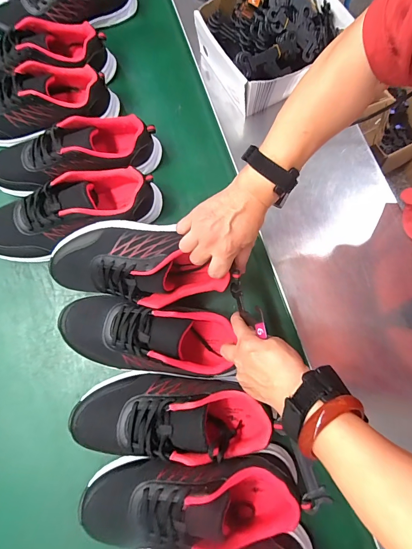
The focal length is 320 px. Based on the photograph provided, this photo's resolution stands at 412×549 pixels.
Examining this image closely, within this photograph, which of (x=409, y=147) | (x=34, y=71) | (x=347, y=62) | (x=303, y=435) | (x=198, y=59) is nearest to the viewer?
(x=347, y=62)

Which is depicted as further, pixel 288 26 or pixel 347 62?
pixel 288 26

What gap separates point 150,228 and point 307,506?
15.35 inches

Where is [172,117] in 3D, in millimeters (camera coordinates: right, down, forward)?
(-60, -305, 590)

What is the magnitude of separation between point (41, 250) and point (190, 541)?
0.420 meters

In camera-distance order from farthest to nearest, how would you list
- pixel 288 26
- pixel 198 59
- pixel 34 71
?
1. pixel 198 59
2. pixel 34 71
3. pixel 288 26

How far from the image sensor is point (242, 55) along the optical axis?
1.486ft

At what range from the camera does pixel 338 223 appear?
0.506 meters

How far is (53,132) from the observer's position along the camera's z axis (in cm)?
50.6

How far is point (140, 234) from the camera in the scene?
0.449 meters

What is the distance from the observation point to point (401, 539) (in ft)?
0.779

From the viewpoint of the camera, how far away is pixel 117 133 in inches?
21.79

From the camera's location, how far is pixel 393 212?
499mm

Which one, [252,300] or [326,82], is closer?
[326,82]

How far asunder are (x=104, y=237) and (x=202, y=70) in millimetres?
396

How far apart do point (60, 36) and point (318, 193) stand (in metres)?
0.544

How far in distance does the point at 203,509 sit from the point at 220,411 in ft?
0.366

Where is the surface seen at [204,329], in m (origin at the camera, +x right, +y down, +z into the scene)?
(0.003, 0.073, 0.484)

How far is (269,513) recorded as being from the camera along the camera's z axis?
1.498 feet

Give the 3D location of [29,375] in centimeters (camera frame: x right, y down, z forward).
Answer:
(-25.2, 14.0, 53.6)

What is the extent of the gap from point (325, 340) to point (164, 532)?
0.301 meters

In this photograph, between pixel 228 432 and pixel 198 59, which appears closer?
pixel 228 432

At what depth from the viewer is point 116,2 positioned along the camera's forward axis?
0.645m
